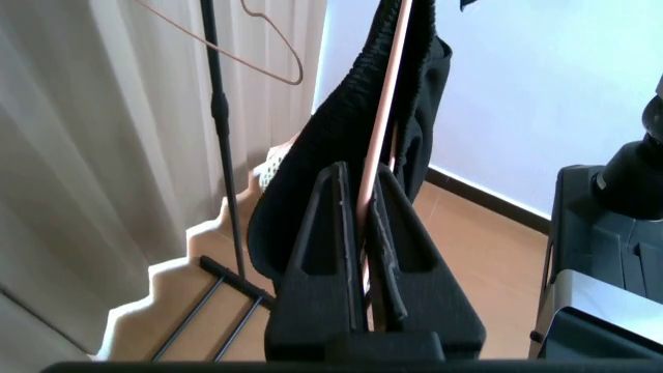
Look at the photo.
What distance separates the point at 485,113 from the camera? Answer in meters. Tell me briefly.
Depth: 1.350 meters.
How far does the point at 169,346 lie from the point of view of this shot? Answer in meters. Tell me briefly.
Around 1.083 meters.
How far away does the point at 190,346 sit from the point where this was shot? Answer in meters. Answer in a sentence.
The camera is 1.090 meters from the point at 190,346.
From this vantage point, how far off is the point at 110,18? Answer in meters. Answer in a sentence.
The point at 110,18 sits about 0.629 meters away.
